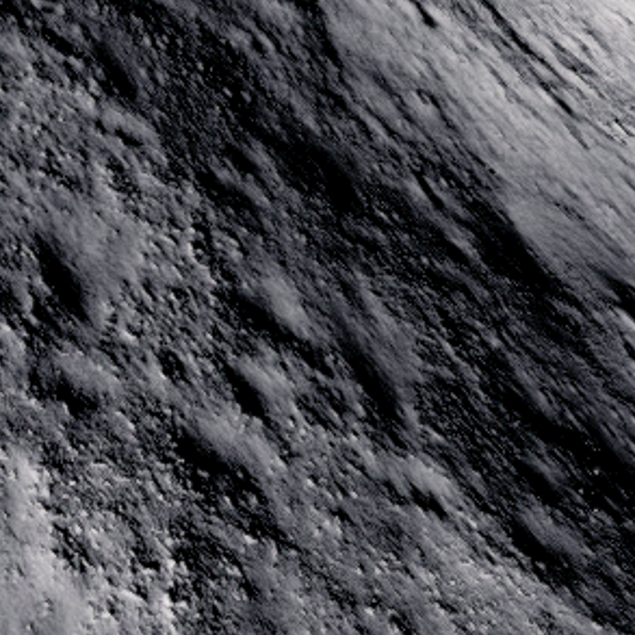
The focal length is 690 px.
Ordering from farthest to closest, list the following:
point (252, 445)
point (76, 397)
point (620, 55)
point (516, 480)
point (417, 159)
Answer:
point (620, 55) → point (417, 159) → point (516, 480) → point (252, 445) → point (76, 397)

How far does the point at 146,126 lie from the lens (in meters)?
9.54

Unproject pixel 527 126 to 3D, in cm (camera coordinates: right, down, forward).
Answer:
(528, -503, 1863)

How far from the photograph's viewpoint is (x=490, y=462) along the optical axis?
962 cm

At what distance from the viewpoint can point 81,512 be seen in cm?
614

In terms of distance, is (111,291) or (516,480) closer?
(111,291)

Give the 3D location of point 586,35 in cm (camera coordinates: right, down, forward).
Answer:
(956, -1035, 2603)

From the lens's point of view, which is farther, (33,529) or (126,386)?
(126,386)

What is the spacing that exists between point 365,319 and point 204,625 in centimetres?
480

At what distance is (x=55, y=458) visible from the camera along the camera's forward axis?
20.5 ft

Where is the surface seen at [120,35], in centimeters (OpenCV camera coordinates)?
(-325, -467, 1057)

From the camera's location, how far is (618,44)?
26.9 meters

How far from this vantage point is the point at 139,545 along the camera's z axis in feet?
20.7

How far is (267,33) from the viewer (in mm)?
13702

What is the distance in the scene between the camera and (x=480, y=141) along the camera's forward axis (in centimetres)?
1651

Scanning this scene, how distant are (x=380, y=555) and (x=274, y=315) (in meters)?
2.89

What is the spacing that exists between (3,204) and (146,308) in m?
2.05

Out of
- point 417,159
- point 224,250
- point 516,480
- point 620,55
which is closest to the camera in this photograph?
point 224,250

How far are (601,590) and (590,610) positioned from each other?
40cm

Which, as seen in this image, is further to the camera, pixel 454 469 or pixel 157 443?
pixel 454 469

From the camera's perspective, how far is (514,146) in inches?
683

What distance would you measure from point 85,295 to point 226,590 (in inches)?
127

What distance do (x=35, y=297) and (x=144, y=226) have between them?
6.23ft
